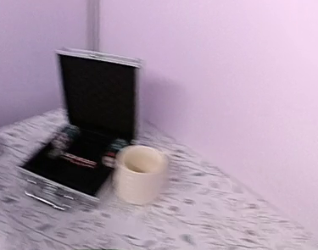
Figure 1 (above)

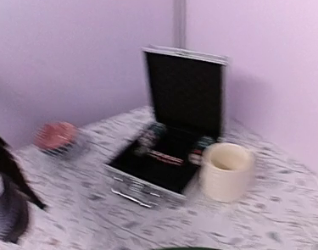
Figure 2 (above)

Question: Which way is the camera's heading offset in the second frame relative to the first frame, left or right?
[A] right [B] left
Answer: B

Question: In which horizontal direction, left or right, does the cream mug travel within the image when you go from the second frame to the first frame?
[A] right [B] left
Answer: B

